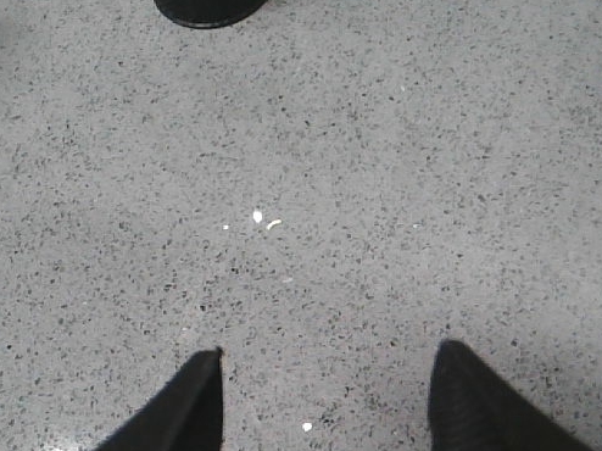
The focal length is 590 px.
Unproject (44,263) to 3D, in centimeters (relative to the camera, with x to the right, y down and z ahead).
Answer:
(-13.5, 2.0, 32.3)

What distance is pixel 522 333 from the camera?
0.27 meters

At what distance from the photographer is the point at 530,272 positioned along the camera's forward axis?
284mm

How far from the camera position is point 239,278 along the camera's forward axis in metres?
0.30

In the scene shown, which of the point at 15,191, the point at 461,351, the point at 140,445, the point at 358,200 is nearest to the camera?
the point at 140,445

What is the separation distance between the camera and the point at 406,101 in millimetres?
334

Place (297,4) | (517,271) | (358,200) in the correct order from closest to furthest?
(517,271) → (358,200) → (297,4)

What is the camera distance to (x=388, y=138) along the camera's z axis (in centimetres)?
32.6

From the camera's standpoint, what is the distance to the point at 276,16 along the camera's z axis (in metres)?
0.37

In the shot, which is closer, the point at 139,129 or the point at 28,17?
the point at 139,129

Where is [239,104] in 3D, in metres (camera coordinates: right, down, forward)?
(-0.036, -0.070, 0.350)

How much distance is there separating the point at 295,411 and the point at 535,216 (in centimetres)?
15.1

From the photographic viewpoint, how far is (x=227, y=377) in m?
0.28

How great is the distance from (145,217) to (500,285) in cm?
18.7

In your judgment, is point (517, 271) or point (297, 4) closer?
point (517, 271)

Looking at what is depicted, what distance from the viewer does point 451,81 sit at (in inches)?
13.22

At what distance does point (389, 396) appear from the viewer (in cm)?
27.1

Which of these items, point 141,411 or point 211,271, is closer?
point 141,411

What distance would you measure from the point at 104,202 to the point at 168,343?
0.09 m

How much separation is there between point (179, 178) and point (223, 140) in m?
0.03

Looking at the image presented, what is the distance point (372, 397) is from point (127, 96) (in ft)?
0.74

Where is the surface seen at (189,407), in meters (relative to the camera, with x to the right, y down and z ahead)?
(-0.017, 0.027, 0.090)

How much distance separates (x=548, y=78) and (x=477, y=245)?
109mm
